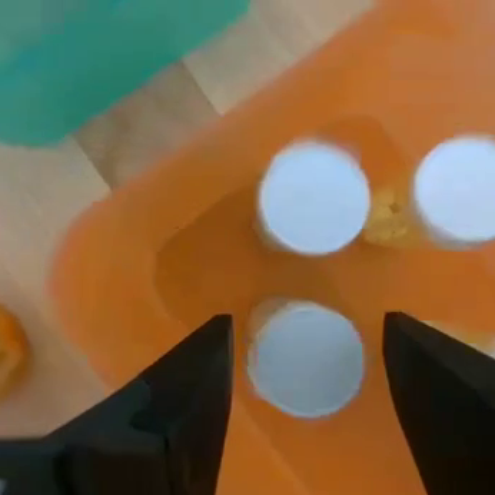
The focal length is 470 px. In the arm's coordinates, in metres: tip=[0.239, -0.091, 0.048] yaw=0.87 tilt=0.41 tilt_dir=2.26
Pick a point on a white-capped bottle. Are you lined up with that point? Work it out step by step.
White-capped bottle: at (306, 359)
Spot straight below the gripper: (312, 337)
Gap right in the image ≈ -0.003 m
Gap up in the image ≈ -0.005 m
Image right, in the arm's axes = (cos(yaw), sin(yaw)) = (cos(0.87), sin(0.87)) = (0.645, 0.764)
Image up, in the arm's axes = (-sin(yaw), cos(yaw)) = (-0.764, 0.645)
Move = gap right × image right + gap up × image up = -0.003 × (0.645, 0.764) + (-0.005) × (-0.764, 0.645) = (0.002, -0.006) m
Target = tip + move = (0.239, -0.091) + (0.002, -0.006) = (0.241, -0.097) m
Distance to move = √(0.002² + (-0.006)²) = 0.006 m
Lined up (within 0.02 m)? 0.006 < 0.02, so yes
